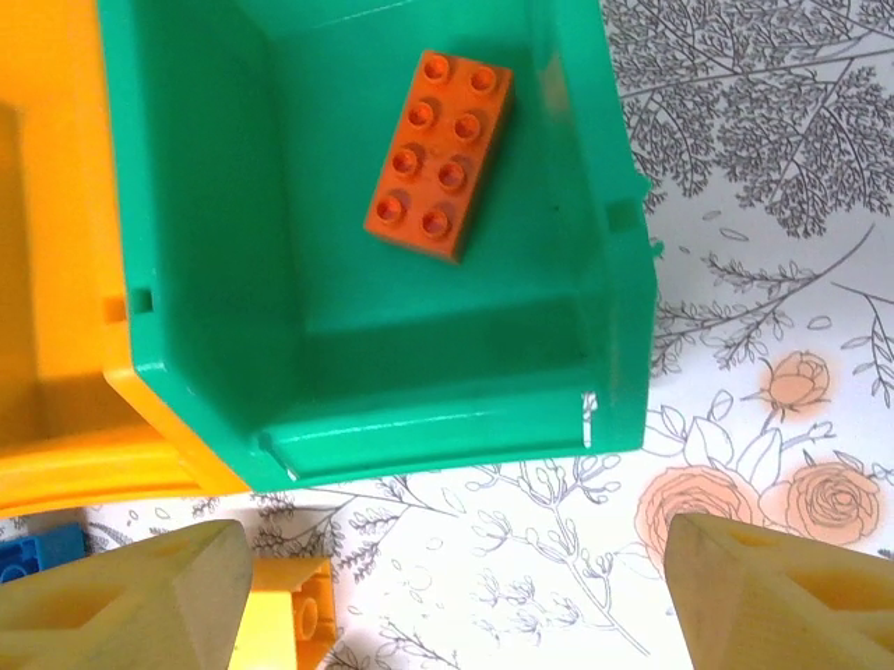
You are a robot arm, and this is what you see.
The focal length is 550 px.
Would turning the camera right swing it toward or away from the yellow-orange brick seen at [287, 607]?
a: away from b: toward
a
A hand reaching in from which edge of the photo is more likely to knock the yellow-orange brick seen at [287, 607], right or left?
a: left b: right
a
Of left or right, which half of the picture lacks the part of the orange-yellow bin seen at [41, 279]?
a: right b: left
a
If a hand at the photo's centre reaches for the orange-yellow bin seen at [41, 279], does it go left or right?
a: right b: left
b
